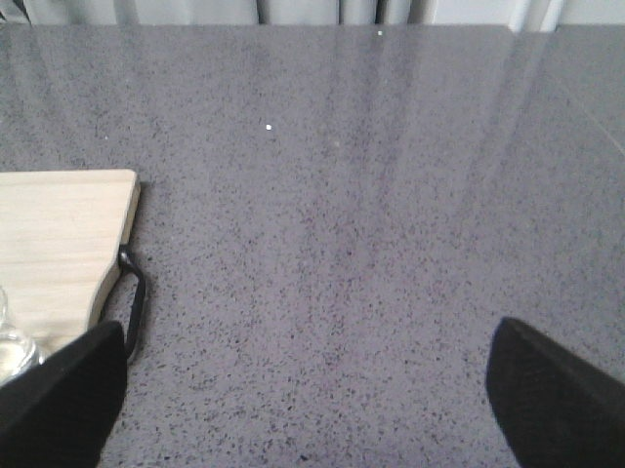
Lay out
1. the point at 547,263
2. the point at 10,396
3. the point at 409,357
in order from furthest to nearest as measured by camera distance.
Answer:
1. the point at 547,263
2. the point at 409,357
3. the point at 10,396

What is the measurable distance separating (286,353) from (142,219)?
16.6 cm

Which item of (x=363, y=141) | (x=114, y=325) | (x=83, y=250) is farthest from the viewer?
(x=363, y=141)

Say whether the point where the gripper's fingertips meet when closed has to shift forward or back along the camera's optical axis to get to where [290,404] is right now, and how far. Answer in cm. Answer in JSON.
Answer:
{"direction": "forward", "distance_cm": 16.1}

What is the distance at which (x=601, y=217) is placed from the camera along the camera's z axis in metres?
0.41

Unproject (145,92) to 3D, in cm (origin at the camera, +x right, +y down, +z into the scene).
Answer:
(-18.4, -14.2, 51.8)

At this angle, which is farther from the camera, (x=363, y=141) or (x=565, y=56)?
(x=565, y=56)

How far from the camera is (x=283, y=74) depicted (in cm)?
56.2

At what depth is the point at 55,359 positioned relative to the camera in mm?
93

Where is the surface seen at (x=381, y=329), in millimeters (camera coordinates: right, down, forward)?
(43, 70, 318)

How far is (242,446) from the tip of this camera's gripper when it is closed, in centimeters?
17.4

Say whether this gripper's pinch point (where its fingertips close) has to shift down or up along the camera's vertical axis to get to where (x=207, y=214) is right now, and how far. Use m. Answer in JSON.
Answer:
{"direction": "up", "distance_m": 0.039}

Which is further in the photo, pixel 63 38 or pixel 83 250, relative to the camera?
pixel 63 38

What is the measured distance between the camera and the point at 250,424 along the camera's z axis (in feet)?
0.88

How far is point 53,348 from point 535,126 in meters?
0.48

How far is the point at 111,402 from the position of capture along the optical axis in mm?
106

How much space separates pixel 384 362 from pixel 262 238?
133mm

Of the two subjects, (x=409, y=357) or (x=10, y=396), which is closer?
(x=10, y=396)

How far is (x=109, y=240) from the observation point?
33.9 cm

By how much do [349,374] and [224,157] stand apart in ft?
0.79

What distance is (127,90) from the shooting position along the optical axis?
1.700ft

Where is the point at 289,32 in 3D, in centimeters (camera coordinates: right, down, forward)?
(-3.6, -25.6, 64.3)

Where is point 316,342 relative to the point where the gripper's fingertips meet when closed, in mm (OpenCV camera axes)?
(0, 45, 191)

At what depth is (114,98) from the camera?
504 mm

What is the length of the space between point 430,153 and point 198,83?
0.27 metres

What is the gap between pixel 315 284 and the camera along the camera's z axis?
34.1 centimetres

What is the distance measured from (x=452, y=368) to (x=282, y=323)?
4.39 inches
